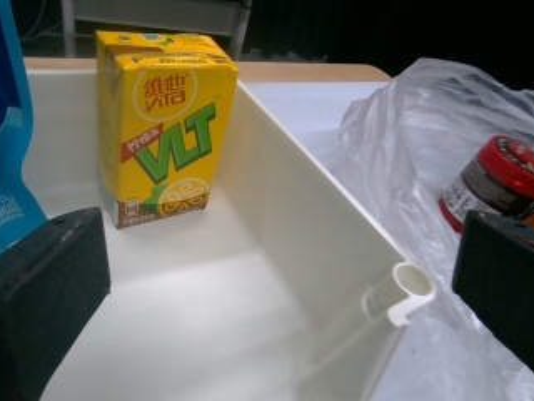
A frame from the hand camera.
Which side edge, left or right, could the drink carton seen at (166, 126) reach only after the longer sideways trip?
a: right
b: left
Answer:
a: right
If the centre marker had to be moved to sit on the drink carton seen at (166, 126), should the marker go right or left?
a: left
b: right
Answer:
a: left
